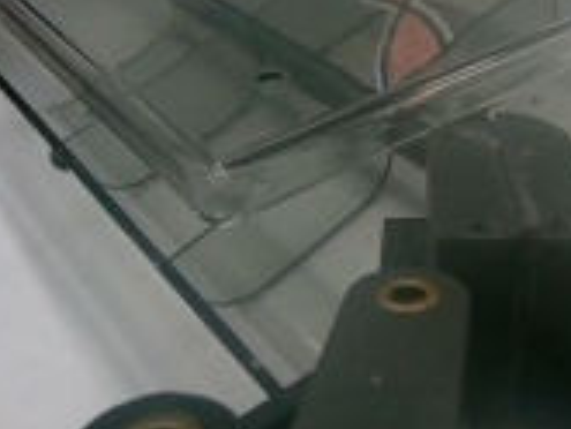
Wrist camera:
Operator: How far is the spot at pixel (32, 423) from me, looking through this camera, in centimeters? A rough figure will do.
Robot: Its depth is about 18 centimeters.
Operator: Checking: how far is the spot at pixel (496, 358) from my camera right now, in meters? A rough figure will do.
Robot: I'd say 0.08 meters.
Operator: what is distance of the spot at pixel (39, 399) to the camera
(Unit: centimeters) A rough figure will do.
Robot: I'd say 18 centimeters.
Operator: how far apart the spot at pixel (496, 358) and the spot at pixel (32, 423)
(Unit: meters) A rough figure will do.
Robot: They're about 0.13 meters apart.
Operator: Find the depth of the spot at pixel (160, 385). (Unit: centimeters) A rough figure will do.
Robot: About 17 centimeters from the camera.
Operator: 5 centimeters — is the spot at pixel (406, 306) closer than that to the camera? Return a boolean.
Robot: False
